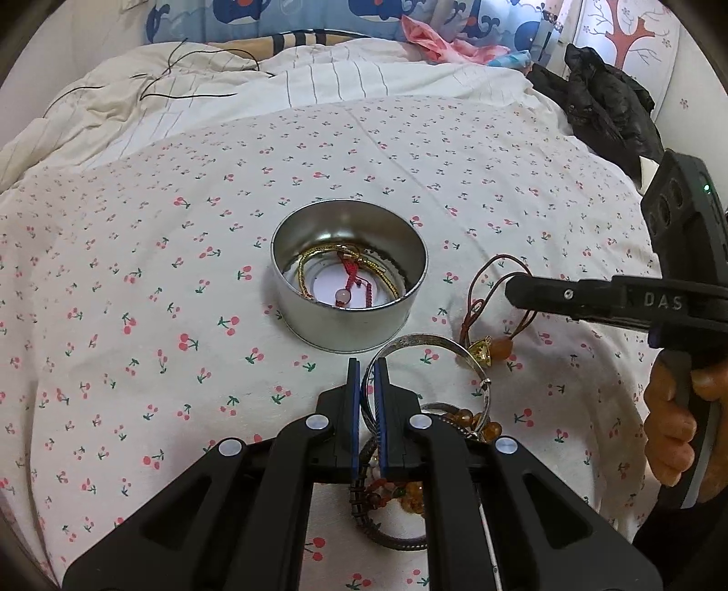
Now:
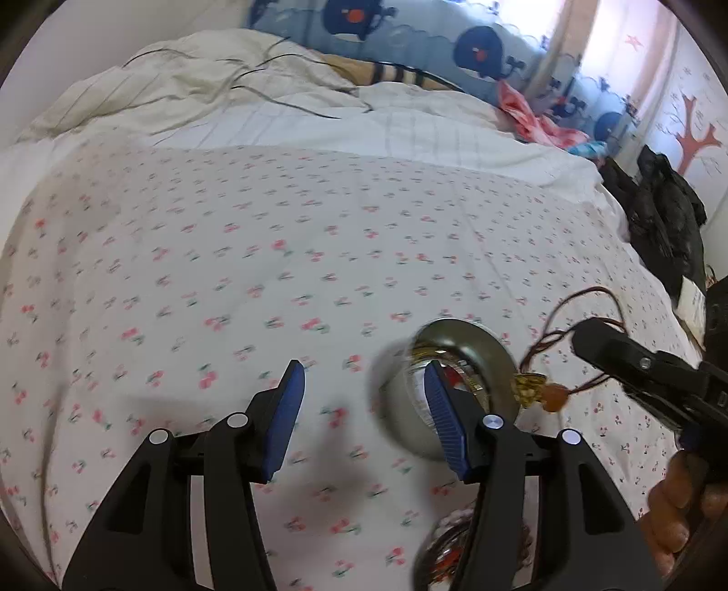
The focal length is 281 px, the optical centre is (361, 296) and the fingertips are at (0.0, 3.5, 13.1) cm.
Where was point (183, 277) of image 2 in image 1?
[108, 254]
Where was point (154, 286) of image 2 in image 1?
[88, 269]
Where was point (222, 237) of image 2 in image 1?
[138, 214]
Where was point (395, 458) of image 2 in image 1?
[297, 355]
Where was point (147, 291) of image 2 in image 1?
[82, 276]
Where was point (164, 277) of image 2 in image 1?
[94, 260]
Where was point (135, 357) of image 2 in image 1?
[77, 331]
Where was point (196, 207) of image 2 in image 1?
[117, 201]
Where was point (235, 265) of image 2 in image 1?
[148, 230]
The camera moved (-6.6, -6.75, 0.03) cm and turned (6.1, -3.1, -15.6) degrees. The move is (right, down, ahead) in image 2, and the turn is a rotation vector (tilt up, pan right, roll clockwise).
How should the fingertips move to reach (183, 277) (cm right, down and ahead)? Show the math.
Same point in image 1: (108, 254)
Lens distortion: too large to triangulate
Estimated depth: about 20.7 cm
Right of the camera: about -15.4 cm
Down from the camera: about -1.6 cm
From the fingertips = (right, down, depth) - fingertips = (-15.4, -1.6, 20.7) - (0.0, 3.5, 13.1) = (-15.4, -5.1, 7.6) cm
If I closed now, would that point be between the fingertips? no
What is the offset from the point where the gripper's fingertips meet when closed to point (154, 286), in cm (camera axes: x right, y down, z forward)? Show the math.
Same point in image 1: (88, 269)
Lens distortion: too large to triangulate
Estimated depth: about 19.3 cm
Right of the camera: about -17.9 cm
Down from the camera: about -0.9 cm
From the fingertips = (right, down, depth) - fingertips = (-17.9, -0.9, 19.3) - (0.0, 3.5, 13.1) = (-17.9, -4.4, 6.2) cm
If I closed now, would that point be between the fingertips? no
